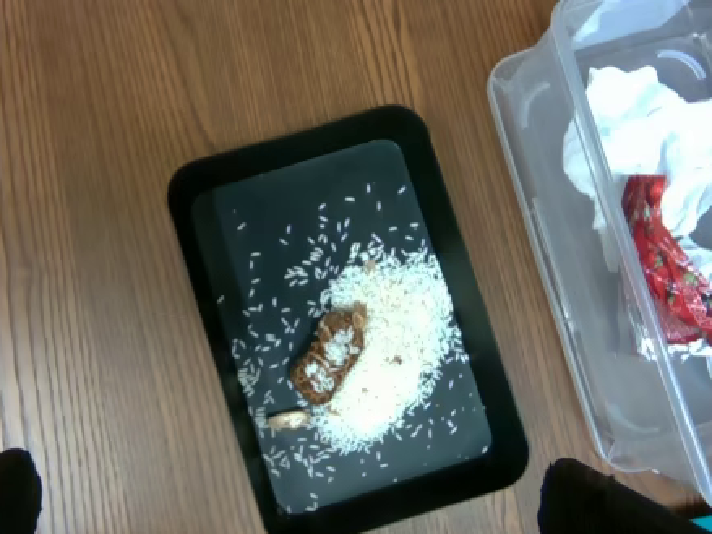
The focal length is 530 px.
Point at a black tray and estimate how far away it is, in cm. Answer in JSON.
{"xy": [357, 163], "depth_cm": 39.9}
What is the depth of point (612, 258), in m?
0.387
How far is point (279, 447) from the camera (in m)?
0.387
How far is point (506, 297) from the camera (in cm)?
39.7
